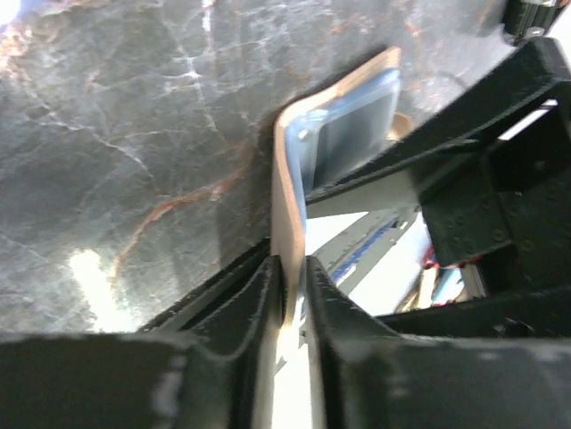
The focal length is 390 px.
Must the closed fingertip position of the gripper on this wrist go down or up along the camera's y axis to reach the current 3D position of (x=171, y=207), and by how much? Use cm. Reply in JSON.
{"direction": "up", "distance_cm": 2.1}

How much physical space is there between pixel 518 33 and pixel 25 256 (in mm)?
407

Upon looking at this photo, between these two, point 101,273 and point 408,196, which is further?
point 408,196

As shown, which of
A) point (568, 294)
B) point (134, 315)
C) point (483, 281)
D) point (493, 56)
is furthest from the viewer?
point (493, 56)

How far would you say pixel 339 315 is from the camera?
88mm

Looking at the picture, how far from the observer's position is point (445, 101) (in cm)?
33.0

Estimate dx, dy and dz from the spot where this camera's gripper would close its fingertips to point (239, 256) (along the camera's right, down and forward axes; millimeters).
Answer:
(-24, 0, 33)

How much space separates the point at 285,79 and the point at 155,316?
10.5cm

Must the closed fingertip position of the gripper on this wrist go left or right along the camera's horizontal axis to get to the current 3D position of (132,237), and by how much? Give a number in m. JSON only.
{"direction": "left", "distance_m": 0.051}

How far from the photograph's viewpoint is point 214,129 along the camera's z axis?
0.13 meters

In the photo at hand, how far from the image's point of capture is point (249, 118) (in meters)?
0.14

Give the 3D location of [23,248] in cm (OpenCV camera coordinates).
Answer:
(-6.5, 0.8, 9.8)

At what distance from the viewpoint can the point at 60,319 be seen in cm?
11.7

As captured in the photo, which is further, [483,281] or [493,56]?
[493,56]

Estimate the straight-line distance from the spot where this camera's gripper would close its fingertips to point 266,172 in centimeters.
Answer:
4.2

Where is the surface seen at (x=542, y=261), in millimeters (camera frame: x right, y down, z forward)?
(97, 18, 142)

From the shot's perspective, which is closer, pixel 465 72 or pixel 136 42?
pixel 136 42

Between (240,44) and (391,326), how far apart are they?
114 mm

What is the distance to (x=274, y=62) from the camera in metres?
0.14

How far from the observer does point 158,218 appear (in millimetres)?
129

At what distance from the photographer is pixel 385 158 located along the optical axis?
0.17m

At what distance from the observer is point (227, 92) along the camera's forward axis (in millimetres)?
127

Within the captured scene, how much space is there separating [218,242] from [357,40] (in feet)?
0.36

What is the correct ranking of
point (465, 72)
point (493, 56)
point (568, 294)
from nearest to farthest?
point (568, 294) → point (465, 72) → point (493, 56)

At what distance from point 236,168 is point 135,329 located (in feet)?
0.23

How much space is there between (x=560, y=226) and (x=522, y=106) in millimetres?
45

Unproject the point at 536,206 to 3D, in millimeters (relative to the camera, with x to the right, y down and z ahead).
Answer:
(96, -3, 144)
